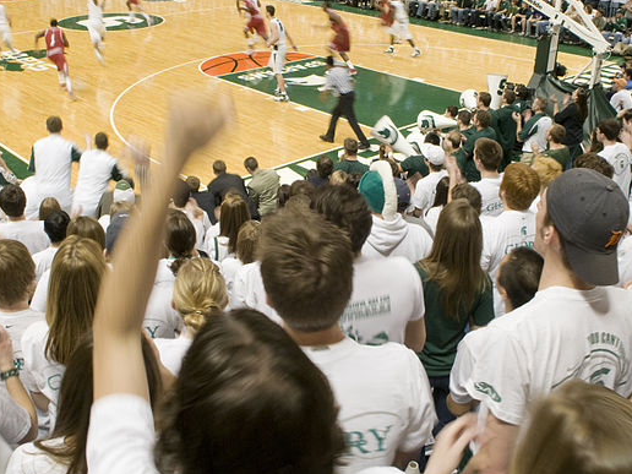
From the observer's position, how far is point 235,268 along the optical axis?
4.37 m

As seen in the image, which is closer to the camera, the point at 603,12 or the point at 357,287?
the point at 357,287

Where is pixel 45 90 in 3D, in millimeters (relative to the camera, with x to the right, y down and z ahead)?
(-5251, -2861, 13169)

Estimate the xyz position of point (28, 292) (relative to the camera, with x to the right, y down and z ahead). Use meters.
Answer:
(-1.40, 0.27, 3.35)

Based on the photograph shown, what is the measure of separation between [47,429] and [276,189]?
4210 mm

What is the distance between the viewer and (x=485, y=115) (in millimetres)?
7811

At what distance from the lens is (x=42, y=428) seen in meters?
3.19

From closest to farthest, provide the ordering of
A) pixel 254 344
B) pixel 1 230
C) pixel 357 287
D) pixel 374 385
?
pixel 254 344 → pixel 374 385 → pixel 357 287 → pixel 1 230

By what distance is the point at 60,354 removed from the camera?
2716 millimetres

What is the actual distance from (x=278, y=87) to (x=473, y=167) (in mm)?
6529

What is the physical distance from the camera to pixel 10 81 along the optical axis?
539 inches

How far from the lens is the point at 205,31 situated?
1836 centimetres

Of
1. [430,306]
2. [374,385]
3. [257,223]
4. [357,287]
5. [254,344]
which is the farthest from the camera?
[257,223]

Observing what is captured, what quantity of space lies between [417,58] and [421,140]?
19.8 ft

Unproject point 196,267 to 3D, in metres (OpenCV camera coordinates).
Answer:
(-0.55, 0.14, 3.13)

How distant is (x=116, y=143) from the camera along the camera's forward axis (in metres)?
10.5

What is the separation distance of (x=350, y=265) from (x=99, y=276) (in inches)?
46.6

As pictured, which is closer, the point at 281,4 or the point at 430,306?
the point at 430,306

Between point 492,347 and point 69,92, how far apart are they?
12307 mm

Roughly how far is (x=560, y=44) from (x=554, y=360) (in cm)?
1708

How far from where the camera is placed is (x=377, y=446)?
2.13m

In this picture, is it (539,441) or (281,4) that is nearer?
(539,441)

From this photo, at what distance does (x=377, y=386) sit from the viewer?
206 cm
